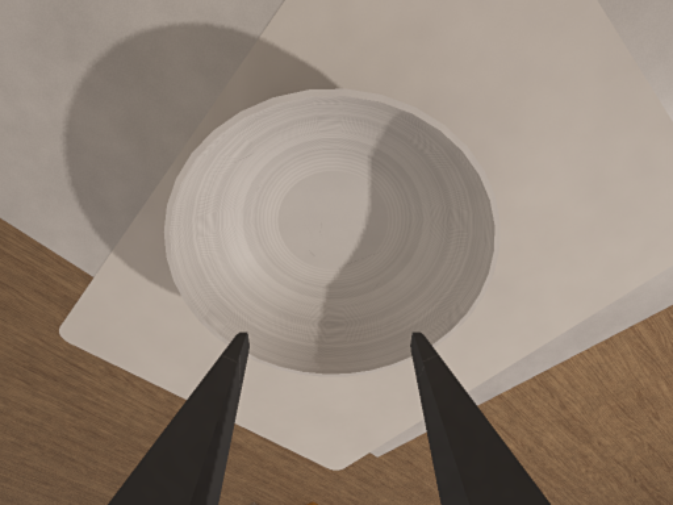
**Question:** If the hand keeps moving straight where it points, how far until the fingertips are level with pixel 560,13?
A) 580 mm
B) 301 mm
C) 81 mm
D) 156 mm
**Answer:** D

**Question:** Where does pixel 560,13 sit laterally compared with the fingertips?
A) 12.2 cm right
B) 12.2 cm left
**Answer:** A

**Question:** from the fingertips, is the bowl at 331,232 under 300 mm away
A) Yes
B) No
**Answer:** A

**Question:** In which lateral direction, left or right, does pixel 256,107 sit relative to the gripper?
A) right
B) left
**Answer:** B

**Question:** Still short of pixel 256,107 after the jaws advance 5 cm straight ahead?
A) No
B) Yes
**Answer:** B

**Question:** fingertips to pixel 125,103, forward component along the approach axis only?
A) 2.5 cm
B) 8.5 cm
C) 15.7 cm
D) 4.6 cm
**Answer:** C

